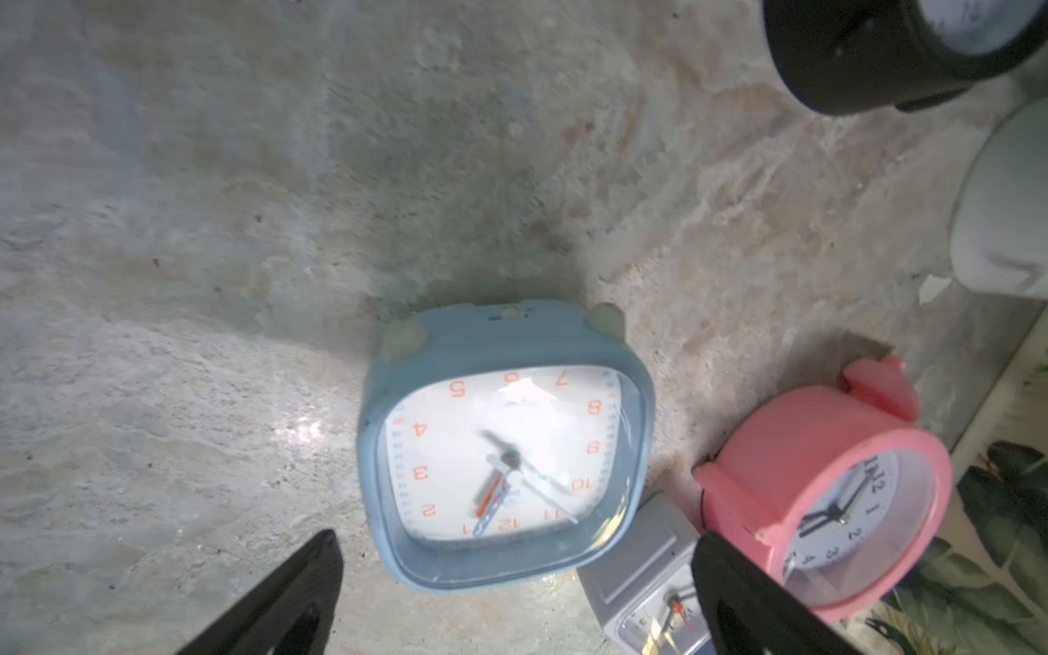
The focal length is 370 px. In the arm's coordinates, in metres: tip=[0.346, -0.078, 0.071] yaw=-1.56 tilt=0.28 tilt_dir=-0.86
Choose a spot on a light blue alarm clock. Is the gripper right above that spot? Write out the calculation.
Light blue alarm clock: pixel (507, 412)
Spot straight below the gripper: (500, 477)
Offset right in the picture: about 0.002 m
Offset up in the picture: about 0.022 m
Picture right, in the arm's axes = (cos(yaw), sin(yaw)) = (cos(-1.56), sin(-1.56)) = (0.011, -1.000)
Picture up, in the arm's axes = (-sin(yaw), cos(yaw)) = (1.000, 0.011)
Move = offset right * picture right + offset up * picture up = 0.002 * (0.011, -1.000) + 0.022 * (1.000, 0.011) = (0.022, -0.002) m
Goal = tip + move = (0.346, -0.078) + (0.022, -0.002) = (0.368, -0.080) m
Distance to move = sqrt(0.022^2 + (-0.002)^2) = 0.022 m
Lined up (within 0.02 m)? 0.022 >= 0.02, so no
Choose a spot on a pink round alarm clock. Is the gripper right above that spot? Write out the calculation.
Pink round alarm clock: pixel (780, 501)
Spot straight below the gripper: (500, 477)
Offset right in the picture: about 0.127 m
Offset up in the picture: about -0.036 m
Picture right, in the arm's axes = (cos(yaw), sin(yaw)) = (cos(-1.56), sin(-1.56)) = (0.011, -1.000)
Picture up, in the arm's axes = (-sin(yaw), cos(yaw)) = (1.000, 0.011)
Move = offset right * picture right + offset up * picture up = 0.127 * (0.011, -1.000) + (-0.036) * (1.000, 0.011) = (-0.035, -0.127) m
Goal = tip + move = (0.346, -0.078) + (-0.035, -0.127) = (0.311, -0.205) m
Distance to move = sqrt((-0.035)^2 + (-0.127)^2) = 0.132 m
Lined up (within 0.02 m)? 0.132 >= 0.02, so no
